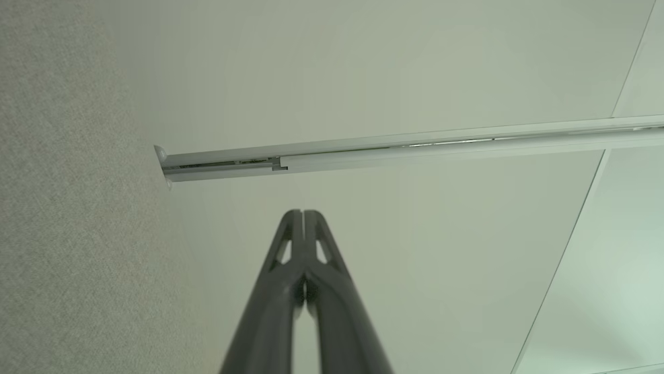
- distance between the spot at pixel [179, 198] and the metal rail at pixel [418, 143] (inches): 22.2
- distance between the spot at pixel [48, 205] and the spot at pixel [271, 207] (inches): 23.8
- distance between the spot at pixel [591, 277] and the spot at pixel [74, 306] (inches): 52.0
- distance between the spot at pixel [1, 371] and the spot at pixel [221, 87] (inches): 23.3
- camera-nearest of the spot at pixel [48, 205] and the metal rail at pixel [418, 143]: spot at pixel [48, 205]
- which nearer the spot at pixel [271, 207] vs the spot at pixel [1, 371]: spot at pixel [1, 371]
